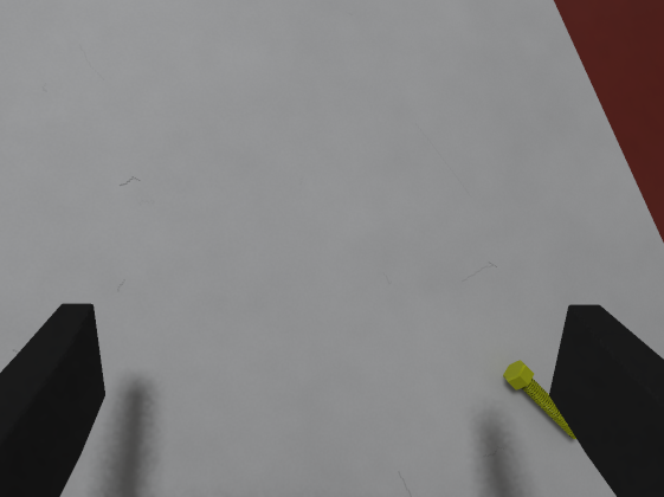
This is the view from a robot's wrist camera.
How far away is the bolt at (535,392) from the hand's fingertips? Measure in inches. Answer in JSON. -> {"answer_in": 4.2}
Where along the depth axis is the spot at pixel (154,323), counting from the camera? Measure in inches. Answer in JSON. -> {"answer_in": 6.3}
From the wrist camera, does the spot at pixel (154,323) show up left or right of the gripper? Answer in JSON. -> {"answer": "left"}
